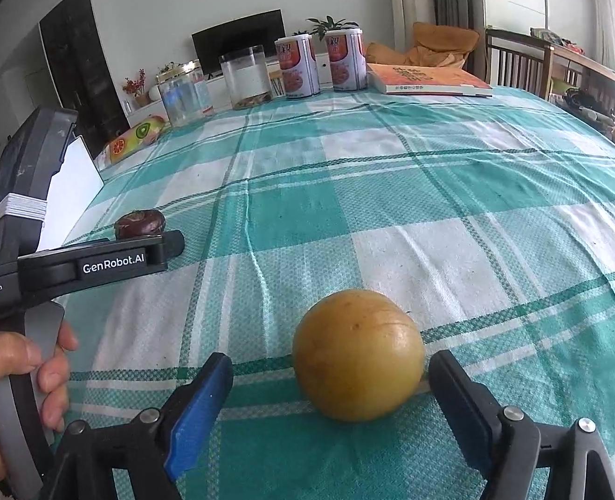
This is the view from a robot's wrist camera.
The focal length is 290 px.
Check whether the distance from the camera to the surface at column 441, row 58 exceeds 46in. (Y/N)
Y
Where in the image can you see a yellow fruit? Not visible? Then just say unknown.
column 358, row 354
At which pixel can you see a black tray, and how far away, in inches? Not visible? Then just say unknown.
unknown
